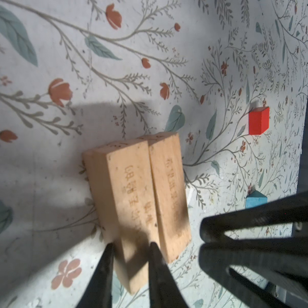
**How far must the fingertips go to be at the red block at column 258, row 120 (centimetres)?**
23.6

